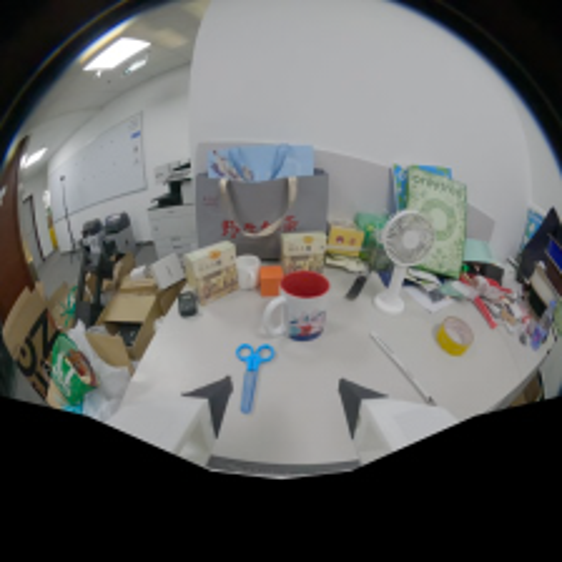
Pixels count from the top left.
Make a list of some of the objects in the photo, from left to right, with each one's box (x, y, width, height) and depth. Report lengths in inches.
cardboard box: [98, 294, 63, 67]; 49.2 in
cardboard box: [148, 253, 38, 36]; 52.6 in
beige patterned box: [186, 241, 52, 63]; 16.7 in
gray paper bag: [196, 168, 133, 93]; 18.8 in
blue scissors: [236, 344, 40, 70]; 13.0 in
white cup: [236, 256, 25, 35]; 18.4 in
orange cube: [258, 266, 26, 30]; 17.7 in
white cup: [263, 271, 66, 70]; 15.9 in
beige patterned box: [281, 231, 45, 42]; 19.0 in
cardboard box: [329, 221, 35, 35]; 21.3 in
white handheld fan: [374, 211, 60, 103]; 13.4 in
green book: [406, 168, 61, 110]; 18.0 in
yellow tape roll: [437, 316, 37, 40]; 13.6 in

